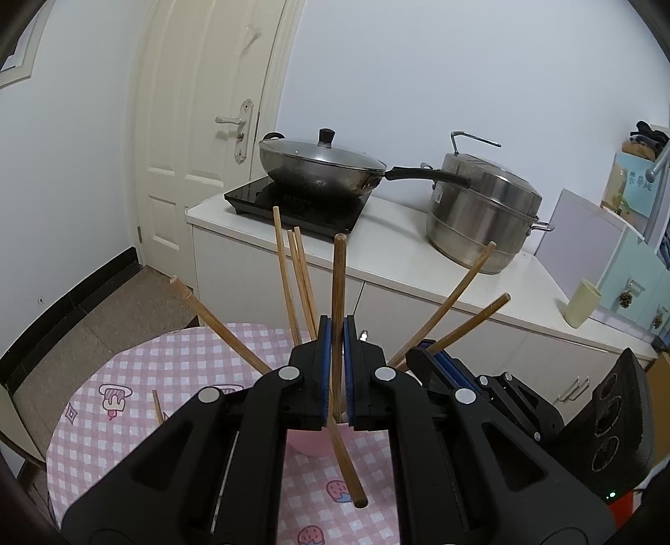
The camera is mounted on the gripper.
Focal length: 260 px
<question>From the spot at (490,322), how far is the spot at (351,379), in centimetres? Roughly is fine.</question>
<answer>My estimate is 46 centimetres.</answer>
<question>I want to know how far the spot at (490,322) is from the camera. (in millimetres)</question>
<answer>430 millimetres, roughly.</answer>
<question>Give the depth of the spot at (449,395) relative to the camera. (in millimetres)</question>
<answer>Approximately 67 millimetres.</answer>
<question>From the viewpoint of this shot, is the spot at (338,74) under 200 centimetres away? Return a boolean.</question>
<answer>true</answer>
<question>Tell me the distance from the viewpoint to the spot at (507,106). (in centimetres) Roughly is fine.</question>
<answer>61 centimetres.</answer>
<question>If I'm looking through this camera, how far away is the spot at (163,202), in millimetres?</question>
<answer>I'd estimate 1109 millimetres.</answer>
